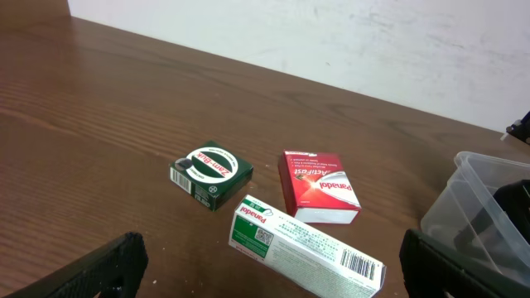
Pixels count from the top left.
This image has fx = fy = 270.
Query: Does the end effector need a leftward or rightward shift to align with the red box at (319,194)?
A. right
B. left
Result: A
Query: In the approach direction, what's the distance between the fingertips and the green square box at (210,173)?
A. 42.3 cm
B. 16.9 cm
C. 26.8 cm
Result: B
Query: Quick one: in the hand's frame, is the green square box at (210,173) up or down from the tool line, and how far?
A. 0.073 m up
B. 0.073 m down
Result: B
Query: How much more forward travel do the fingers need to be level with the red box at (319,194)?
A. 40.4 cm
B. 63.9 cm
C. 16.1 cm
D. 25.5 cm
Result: C
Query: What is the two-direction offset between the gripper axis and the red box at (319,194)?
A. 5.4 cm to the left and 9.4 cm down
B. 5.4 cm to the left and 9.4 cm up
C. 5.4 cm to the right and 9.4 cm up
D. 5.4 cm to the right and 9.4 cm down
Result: D
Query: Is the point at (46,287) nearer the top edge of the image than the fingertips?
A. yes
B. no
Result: B
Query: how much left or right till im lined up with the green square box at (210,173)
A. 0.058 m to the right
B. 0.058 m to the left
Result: B
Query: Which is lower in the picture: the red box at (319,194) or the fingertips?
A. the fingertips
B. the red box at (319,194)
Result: A
